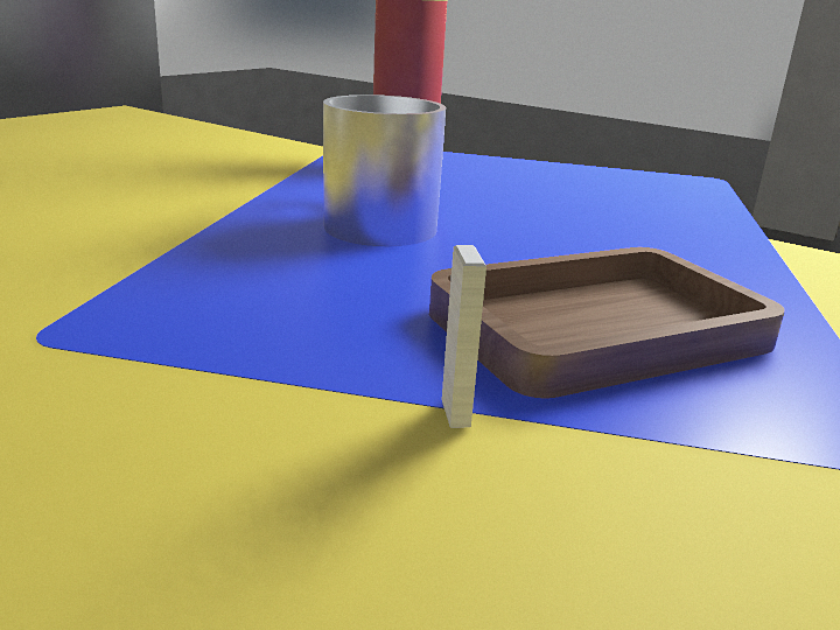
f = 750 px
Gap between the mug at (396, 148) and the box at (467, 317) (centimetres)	17.5 cm
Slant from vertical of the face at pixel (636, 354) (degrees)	0°
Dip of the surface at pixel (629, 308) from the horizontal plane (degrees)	0°
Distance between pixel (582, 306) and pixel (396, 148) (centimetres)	13.6 cm
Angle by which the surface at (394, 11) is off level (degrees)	90°
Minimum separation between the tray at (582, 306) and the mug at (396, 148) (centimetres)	8.5 cm
